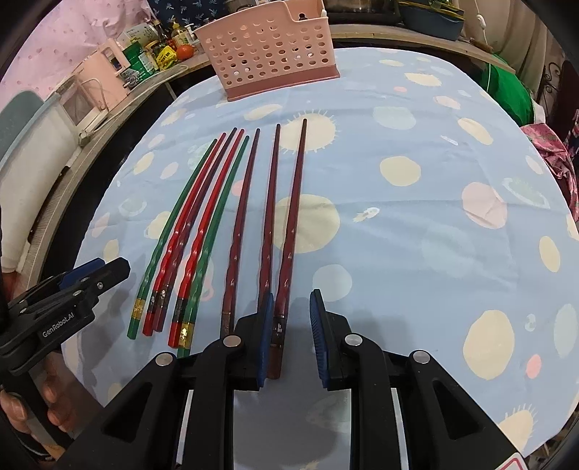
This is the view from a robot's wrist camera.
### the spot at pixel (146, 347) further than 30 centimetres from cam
no

